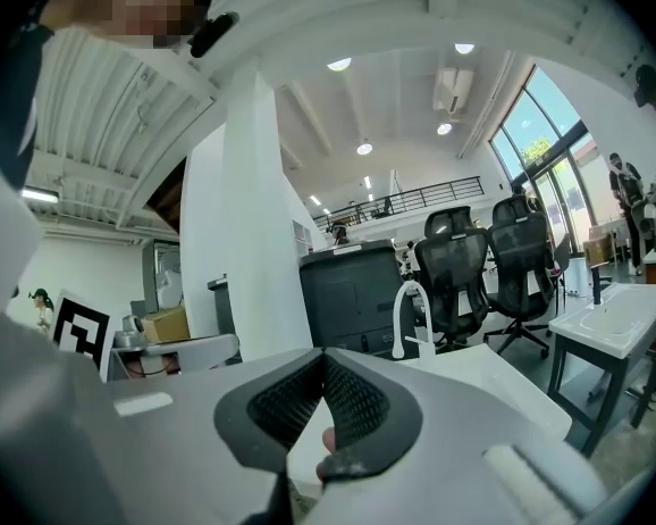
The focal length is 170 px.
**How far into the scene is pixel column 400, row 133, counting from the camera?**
Roughly 4.80 metres.

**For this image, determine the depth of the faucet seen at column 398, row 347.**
Roughly 0.38 metres.

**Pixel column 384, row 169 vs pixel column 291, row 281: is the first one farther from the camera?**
Yes.

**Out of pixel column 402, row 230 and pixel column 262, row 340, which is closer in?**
Pixel column 262, row 340.

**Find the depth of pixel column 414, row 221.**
Roughly 5.25 metres.

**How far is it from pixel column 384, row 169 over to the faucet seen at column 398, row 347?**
Roughly 6.33 metres.

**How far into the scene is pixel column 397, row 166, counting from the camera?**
Roughly 5.26 metres.

